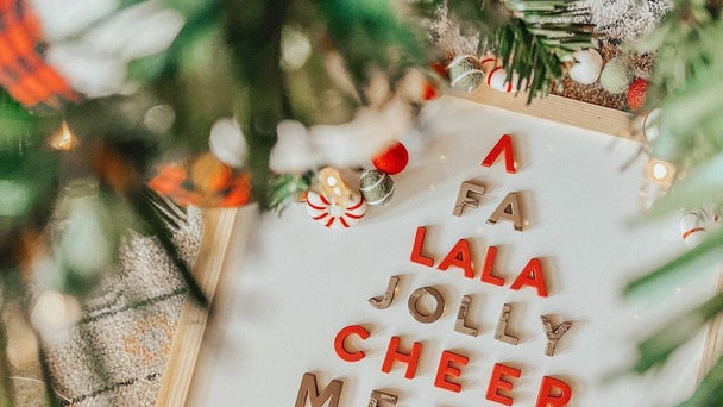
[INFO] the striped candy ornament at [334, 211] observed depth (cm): 75
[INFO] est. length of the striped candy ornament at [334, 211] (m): 0.04
